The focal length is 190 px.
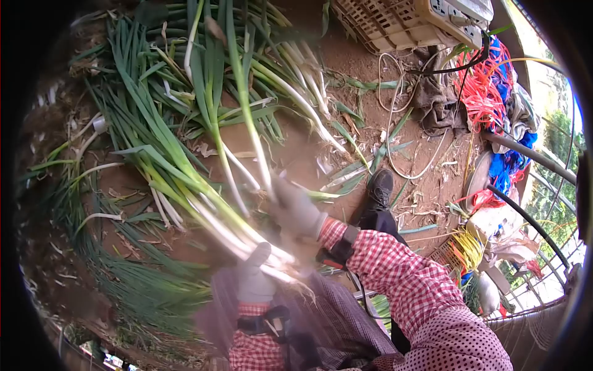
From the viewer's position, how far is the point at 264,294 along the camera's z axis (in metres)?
0.30

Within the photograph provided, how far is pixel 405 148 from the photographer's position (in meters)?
0.62

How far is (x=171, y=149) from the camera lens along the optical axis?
28.7 centimetres

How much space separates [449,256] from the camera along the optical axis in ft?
3.06

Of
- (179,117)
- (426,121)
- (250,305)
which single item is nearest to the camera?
(250,305)

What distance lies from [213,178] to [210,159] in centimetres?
6.3

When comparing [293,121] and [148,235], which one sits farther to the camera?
[148,235]

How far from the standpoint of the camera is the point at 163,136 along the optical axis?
27.9 centimetres

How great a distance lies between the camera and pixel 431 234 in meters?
0.94

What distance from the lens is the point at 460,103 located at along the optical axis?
48.1 centimetres

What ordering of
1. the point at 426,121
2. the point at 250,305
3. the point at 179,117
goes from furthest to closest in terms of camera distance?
the point at 426,121 → the point at 179,117 → the point at 250,305

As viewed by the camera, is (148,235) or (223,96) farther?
(148,235)

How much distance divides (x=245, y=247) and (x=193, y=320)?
3.257 ft

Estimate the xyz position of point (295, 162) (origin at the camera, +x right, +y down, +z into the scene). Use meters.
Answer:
(-0.024, -0.102, 0.560)

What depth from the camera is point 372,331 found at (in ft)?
1.05

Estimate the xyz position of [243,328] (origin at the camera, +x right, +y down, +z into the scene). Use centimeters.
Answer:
(-10.5, 23.1, 26.6)

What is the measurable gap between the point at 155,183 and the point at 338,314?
49.1 centimetres

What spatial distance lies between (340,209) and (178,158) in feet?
1.75

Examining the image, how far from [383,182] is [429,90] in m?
0.38

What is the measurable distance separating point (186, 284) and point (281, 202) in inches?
30.86

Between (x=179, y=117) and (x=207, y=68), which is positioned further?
(x=179, y=117)

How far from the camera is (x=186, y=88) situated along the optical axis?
35.6 cm

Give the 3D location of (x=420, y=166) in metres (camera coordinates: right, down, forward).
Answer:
(0.483, -0.126, 0.668)
